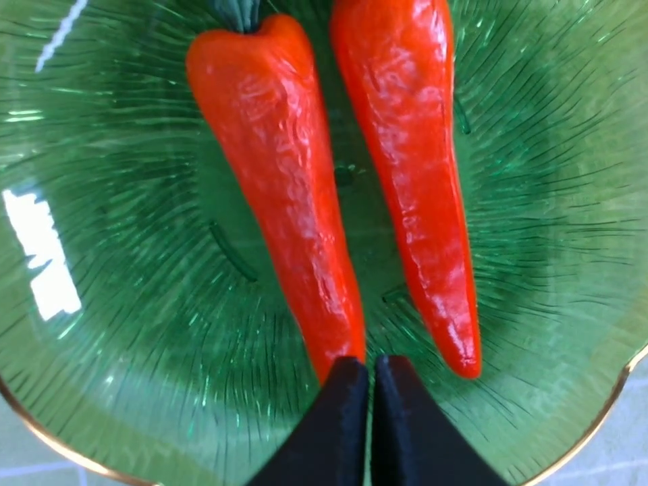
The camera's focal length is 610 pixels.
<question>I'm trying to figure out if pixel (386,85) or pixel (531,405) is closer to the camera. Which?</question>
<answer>pixel (386,85)</answer>
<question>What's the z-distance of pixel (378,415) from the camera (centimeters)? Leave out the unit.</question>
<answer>10.1</answer>
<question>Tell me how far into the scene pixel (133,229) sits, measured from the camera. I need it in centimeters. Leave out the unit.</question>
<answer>22.1</answer>
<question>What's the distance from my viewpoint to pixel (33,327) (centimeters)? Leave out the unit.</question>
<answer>19.8</answer>
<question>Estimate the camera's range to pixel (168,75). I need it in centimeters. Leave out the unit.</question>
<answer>21.3</answer>
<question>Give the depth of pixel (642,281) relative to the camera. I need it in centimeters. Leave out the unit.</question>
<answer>21.7</answer>
